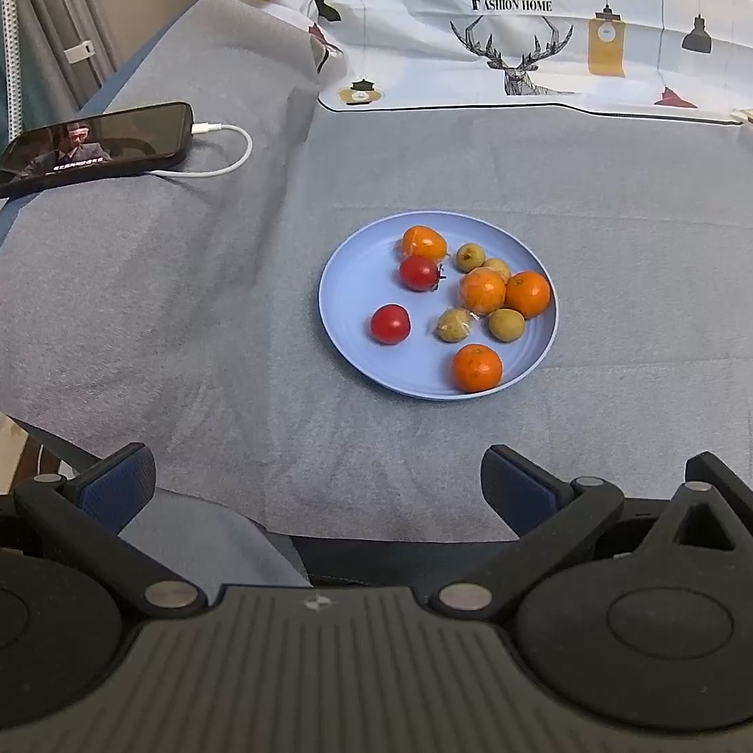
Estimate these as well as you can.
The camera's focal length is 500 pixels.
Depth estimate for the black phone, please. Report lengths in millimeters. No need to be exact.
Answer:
325 millimetres.
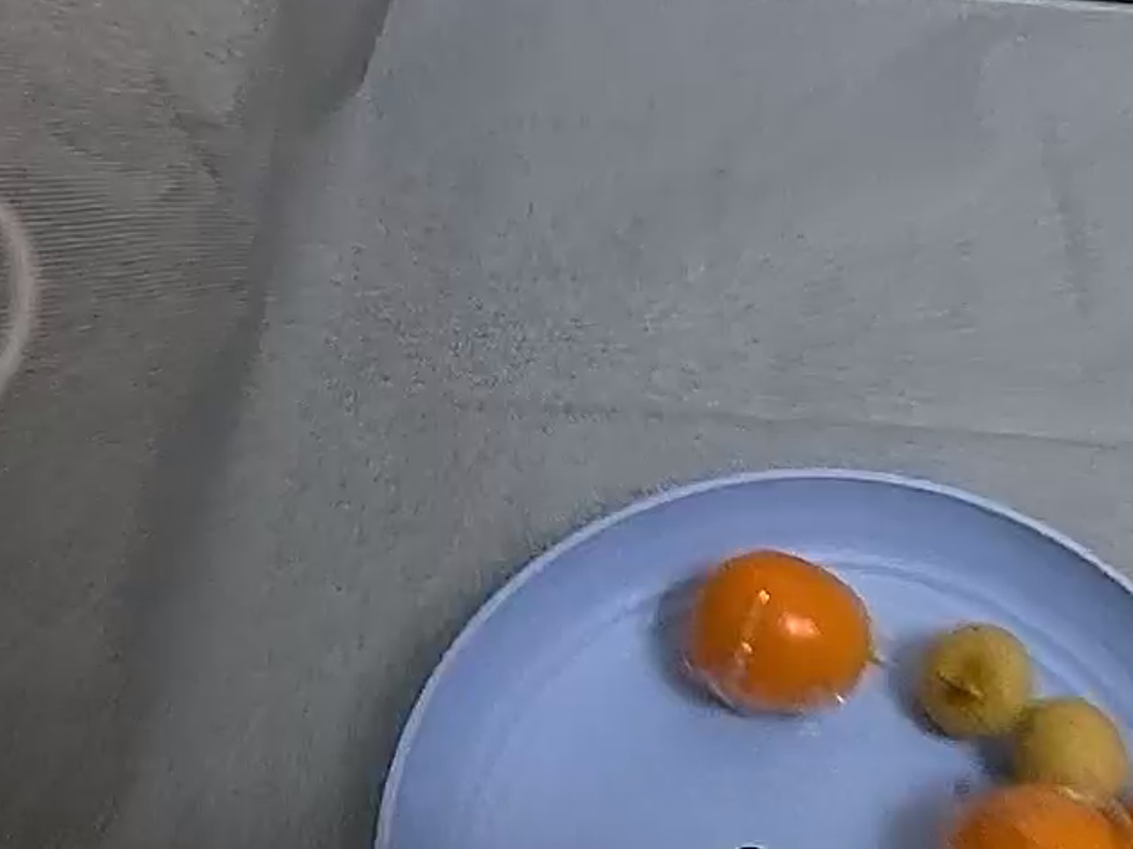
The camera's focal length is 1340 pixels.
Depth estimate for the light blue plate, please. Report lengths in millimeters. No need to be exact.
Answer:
280 millimetres.
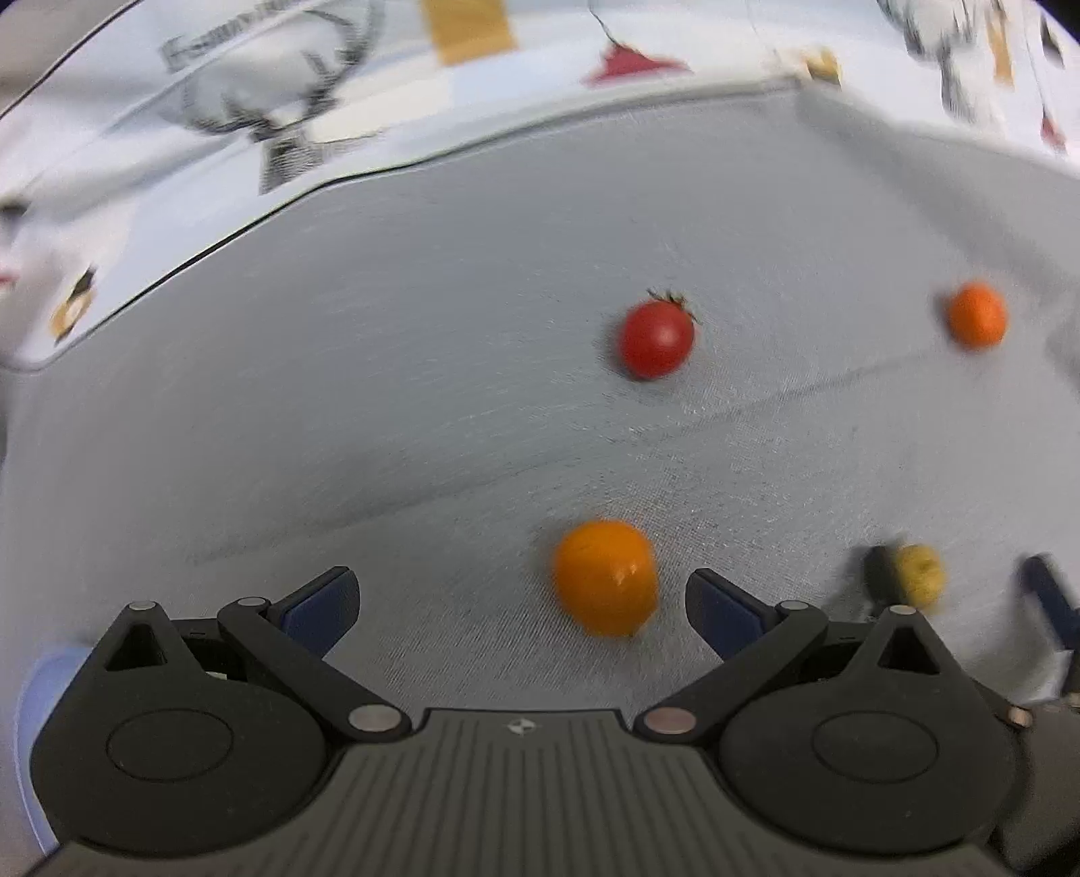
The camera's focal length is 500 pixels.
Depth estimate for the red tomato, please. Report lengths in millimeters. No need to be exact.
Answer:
184 millimetres.
